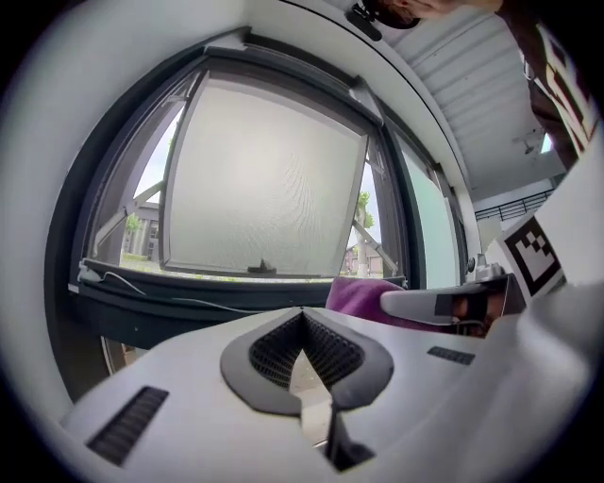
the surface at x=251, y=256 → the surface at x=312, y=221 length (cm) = 29
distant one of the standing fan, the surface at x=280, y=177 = Not in view.
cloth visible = True.
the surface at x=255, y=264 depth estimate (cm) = 54
